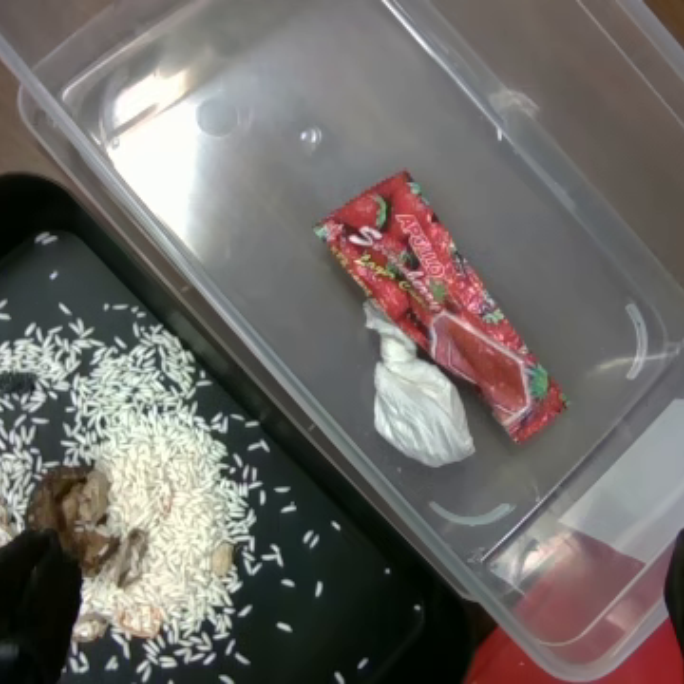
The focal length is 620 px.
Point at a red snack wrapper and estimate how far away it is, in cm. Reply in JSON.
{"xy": [386, 238], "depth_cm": 28.2}
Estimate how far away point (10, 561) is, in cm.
8.0
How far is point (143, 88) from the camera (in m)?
0.29
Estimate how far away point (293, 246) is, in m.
0.29
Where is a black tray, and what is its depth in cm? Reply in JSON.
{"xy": [386, 618], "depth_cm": 27.9}
